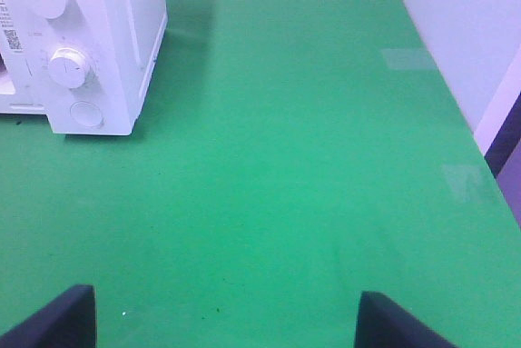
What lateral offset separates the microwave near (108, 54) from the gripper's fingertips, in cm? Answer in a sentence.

Laterally, the microwave near (108, 54) lies away from the gripper tips by 11.3 cm to the left.

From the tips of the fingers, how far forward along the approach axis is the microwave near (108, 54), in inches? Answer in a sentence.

Along the gripper's pointing direction, the microwave near (108, 54) lies ahead of the fingertips by 14.6 in.

